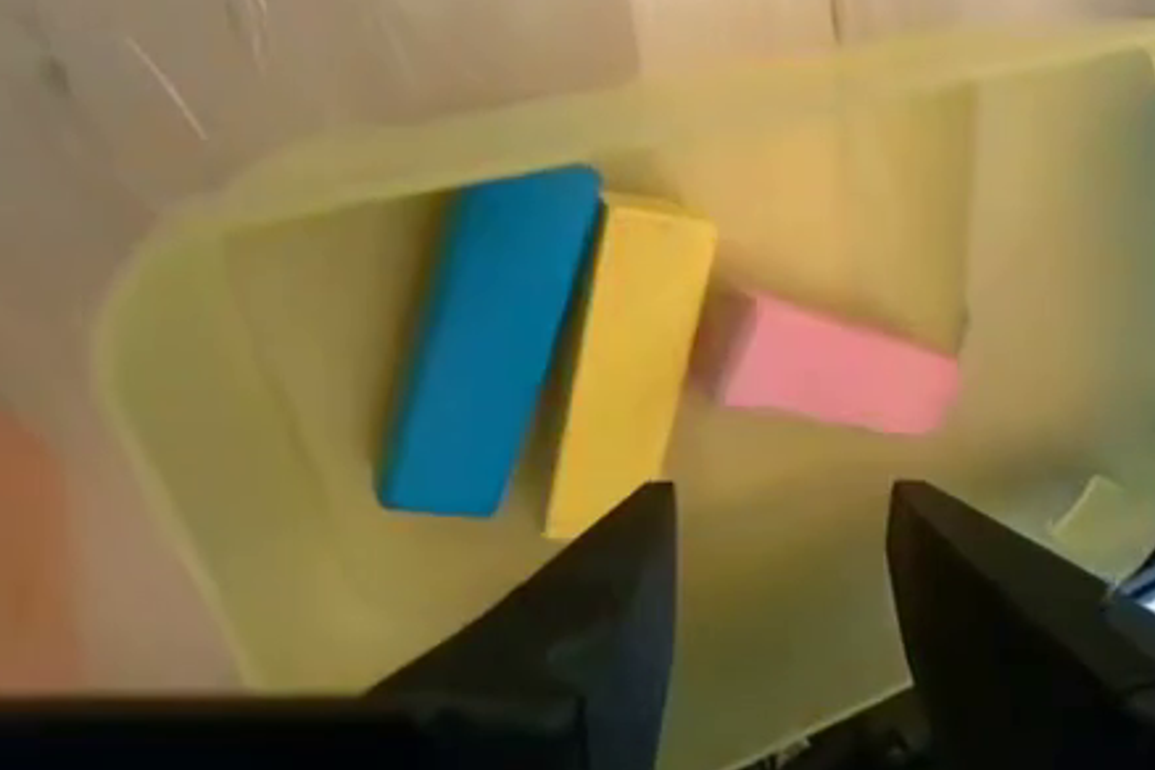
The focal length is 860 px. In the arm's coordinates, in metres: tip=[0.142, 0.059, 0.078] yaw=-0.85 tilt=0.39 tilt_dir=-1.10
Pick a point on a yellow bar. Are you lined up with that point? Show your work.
Yellow bar: pixel (652, 259)
Where the gripper would land: (624, 318)
Error right in the picture ≈ 0.007 m
Error up in the picture ≈ 0.011 m
Picture right, in the arm's axes = (cos(yaw), sin(yaw)) = (cos(-0.85), sin(-0.85)) = (0.660, -0.751)
Picture up, in the arm's axes = (-sin(yaw), cos(yaw)) = (0.751, 0.660)
Move = error right · picture right + error up · picture up = 0.007 · (0.660, -0.751) + 0.011 · (0.751, 0.660) = (0.013, 0.002) m
Goal = tip + move = (0.142, 0.059) + (0.013, 0.002) = (0.155, 0.061) m
Distance to move = √(0.013² + 0.002²) = 0.013 m
Lined up (within 0.02 m)? 0.013 < 0.02, so yes
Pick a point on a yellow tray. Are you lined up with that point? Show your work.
Yellow tray: pixel (969, 185)
Where the gripper would land: (624, 318)
Error right in the picture ≈ 0.099 m
Error up in the picture ≈ 0.013 m
Picture right, in the arm's axes = (cos(yaw), sin(yaw)) = (cos(-0.85), sin(-0.85)) = (0.660, -0.751)
Picture up, in the arm's axes = (-sin(yaw), cos(yaw)) = (0.751, 0.660)
Move = error right · picture right + error up · picture up = 0.099 · (0.660, -0.751) + 0.013 · (0.751, 0.660) = (0.075, -0.066) m
Goal = tip + move = (0.142, 0.059) + (0.075, -0.066) = (0.217, -0.007) m
Distance to move = √(0.075² + (-0.066)²) = 0.100 m
Lined up (within 0.02 m)? 0.100 ≥ 0.02, so no
